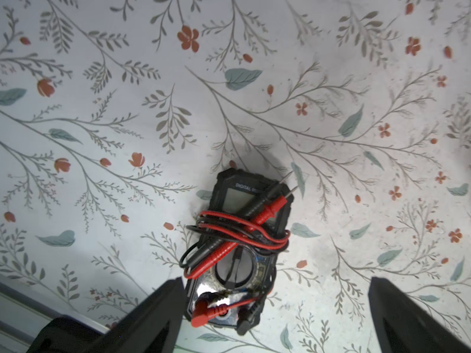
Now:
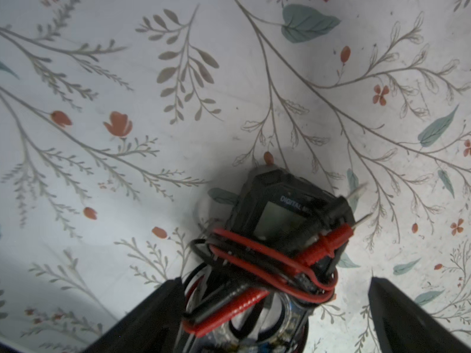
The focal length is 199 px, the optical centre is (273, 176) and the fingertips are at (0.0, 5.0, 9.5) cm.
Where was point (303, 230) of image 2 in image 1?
[253, 202]
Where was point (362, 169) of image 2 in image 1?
[301, 161]
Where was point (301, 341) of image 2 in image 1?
[270, 286]
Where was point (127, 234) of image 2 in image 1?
[148, 230]
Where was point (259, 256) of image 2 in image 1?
[227, 221]
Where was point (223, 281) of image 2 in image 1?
[207, 243]
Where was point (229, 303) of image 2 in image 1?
[210, 254]
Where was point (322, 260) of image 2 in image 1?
[270, 221]
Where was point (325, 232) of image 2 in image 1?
[269, 203]
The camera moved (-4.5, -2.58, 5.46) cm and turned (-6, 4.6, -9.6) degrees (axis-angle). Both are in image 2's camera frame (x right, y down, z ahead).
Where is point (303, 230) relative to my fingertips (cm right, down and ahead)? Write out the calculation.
Same point in image 1: (253, 202)
Lens distortion: small
With the camera's turn undone = (253, 202) rotated by (6, -4.6, 9.6) degrees = (235, 176)
Disparity in x = 235 − 303 = -68 px
Pixels from centre = 235 − 273 = -38 px
Depth = (focal length × move right − pixels from centre × move ahead) ÷ disparity = (199 × (-4.5) − (-38) × 5.46) ÷ (-68) = (-895.5 − (-207.48)) ÷ (-68) = -688.02 ÷ (-68) = 10.1 cm
Right of the camera = (x − centre x) × depth ÷ focal length = (303 − 273) × 10.1 ÷ 199 = 1.5 cm
Down from the camera = (y − centre y) × depth ÷ focal length = (230 − 176) × 10.1 ÷ 199 = 2.7 cm
From the fingertips = (right, down, depth) − fingertips = (1.5, 2.7, 10.1) − (0.0, 5.0, 9.5) = (1.5, -2.3, 0.6) cm
Between the fingers? no
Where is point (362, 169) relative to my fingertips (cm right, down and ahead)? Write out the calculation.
Same point in image 1: (301, 161)
Lens distortion: small
With the camera's turn undone = (301, 161) rotated by (6, -4.6, 9.6) degrees = (289, 144)
Disparity in x = 289 − 362 = -73 px
Pixels from centre = 289 − 273 = 16 px
Depth = (focal length × move right − pixels from centre × move ahead) ÷ disparity = (199 × (-4.5) − 16 × 5.46) ÷ (-73) = (-895.5 − 87.36) ÷ (-73) = -982.86 ÷ (-73) = 13.5 cm
Right of the camera = (x − centre x) × depth ÷ focal length = (362 − 273) × 13.5 ÷ 199 = 6.0 cm
Down from the camera = (y − centre y) × depth ÷ focal length = (169 − 176) × 13.5 ÷ 199 = -0.5 cm
From the fingertips = (right, down, depth) − fingertips = (6.0, -0.5, 13.5) − (0.0, 5.0, 9.5) = (6.0, -5.5, 4.0) cm
Between the fingers? no
